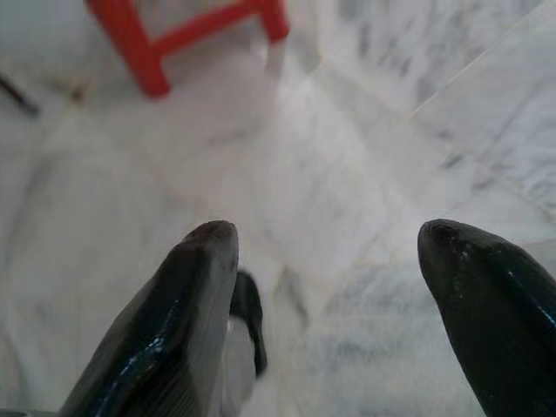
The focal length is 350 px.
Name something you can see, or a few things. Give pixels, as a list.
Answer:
- red plastic stool (174,36)

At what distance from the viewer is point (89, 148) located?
2.671 ft

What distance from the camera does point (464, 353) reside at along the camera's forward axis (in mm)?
82

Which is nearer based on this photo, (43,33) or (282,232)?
(282,232)

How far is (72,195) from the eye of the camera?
80.7cm

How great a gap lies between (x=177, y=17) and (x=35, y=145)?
0.448 metres

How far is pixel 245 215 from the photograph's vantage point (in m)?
0.696

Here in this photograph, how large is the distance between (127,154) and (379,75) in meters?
0.576

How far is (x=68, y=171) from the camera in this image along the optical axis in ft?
2.670

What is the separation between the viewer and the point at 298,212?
676mm

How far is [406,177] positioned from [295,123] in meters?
0.245

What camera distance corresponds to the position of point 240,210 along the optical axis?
701 millimetres

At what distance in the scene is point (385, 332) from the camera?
2.063 feet

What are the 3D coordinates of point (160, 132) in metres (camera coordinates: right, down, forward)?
(-0.269, -0.174, 0.807)

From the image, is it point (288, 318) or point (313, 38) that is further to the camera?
point (313, 38)

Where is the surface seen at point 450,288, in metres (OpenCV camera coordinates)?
(0.040, 0.019, 0.084)

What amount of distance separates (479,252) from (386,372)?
62.7cm
